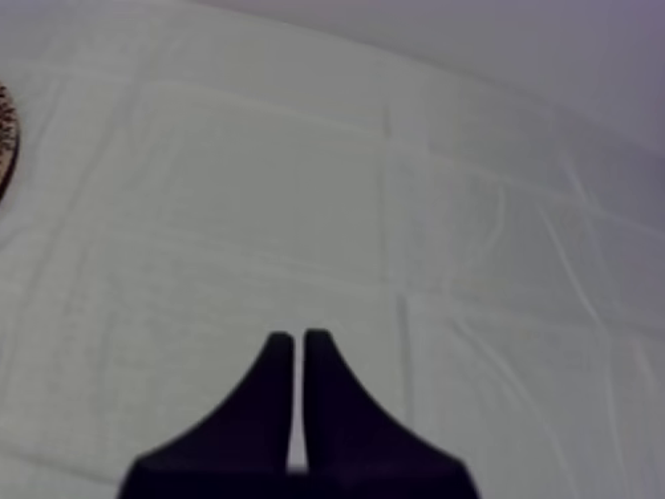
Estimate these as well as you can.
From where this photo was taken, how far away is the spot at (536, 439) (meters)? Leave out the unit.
0.304
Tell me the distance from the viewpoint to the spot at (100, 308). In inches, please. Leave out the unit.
11.1
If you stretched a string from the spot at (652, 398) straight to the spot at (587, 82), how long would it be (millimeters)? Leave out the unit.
447
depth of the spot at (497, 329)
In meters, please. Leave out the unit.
0.358
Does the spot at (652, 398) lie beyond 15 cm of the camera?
yes
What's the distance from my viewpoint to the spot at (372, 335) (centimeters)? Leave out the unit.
32.7
